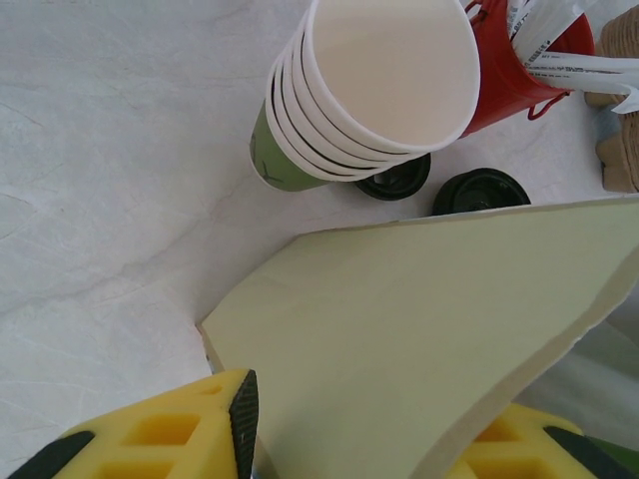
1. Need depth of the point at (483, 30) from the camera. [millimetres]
About 295 mm from the camera.
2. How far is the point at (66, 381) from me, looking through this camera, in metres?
Its depth is about 0.260 m.
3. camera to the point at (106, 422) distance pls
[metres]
The point at (106, 422) sits about 0.065 m away.
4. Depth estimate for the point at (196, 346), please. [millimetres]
Approximately 293 mm.
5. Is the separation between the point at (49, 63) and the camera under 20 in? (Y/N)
Y
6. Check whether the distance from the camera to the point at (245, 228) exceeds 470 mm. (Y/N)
N
